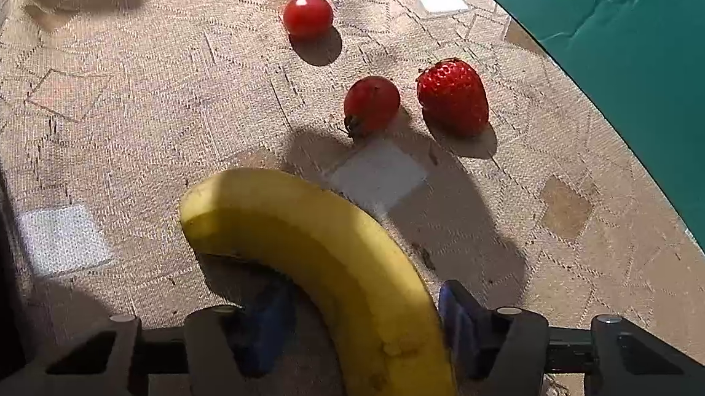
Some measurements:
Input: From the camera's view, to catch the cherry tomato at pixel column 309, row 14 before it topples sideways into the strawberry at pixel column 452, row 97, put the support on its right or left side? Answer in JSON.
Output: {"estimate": "right"}
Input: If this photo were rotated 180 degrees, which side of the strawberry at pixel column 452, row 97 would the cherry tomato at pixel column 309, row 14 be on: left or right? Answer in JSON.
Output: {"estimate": "right"}
